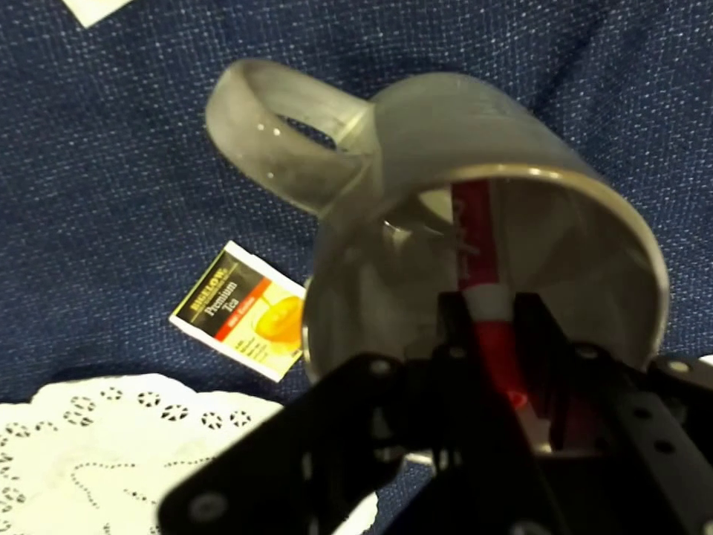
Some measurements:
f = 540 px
1. Which of the spot at pixel (123,477) and the spot at pixel (111,32) is at the greater distance from the camera?
the spot at pixel (123,477)
2. At what distance from the camera does the spot at pixel (167,123) appear? No need to be exact.
9 inches
3. Find the distance between the red-pink marker located at (475,238) and the camera. No need to be exact. Don't guess: give "skip" if it isn't shown.
7 inches
